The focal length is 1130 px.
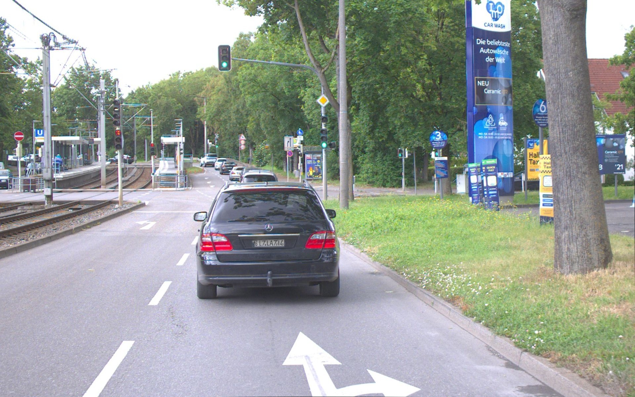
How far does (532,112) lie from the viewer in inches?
1812

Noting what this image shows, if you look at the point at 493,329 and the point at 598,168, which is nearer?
the point at 493,329

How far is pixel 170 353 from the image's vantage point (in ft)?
32.8

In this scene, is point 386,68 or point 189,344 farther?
point 386,68

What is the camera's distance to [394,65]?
47.7m

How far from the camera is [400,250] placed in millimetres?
19063

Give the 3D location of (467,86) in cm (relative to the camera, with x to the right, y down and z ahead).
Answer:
(602, -425, 4493)

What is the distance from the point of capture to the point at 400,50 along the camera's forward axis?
41329 mm

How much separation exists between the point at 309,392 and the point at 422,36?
37618mm

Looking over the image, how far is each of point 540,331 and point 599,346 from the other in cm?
93

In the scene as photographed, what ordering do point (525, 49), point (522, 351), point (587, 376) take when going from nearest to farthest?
point (587, 376), point (522, 351), point (525, 49)

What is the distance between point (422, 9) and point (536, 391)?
31722mm

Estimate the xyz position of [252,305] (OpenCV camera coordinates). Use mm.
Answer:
(-759, 1325, 13625)

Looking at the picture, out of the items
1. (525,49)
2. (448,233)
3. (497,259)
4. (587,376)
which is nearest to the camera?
(587,376)

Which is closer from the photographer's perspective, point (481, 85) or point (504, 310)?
point (504, 310)

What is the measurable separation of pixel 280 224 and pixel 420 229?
10.2 meters

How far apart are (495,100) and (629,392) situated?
3351cm

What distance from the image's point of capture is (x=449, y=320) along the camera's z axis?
1211 centimetres

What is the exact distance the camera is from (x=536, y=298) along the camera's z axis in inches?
467

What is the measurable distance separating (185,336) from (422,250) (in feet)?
26.7

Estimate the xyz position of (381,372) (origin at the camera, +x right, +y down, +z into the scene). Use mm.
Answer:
(527, 1404, 8986)

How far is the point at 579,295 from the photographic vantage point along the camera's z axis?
1183 centimetres

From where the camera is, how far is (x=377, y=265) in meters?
19.4
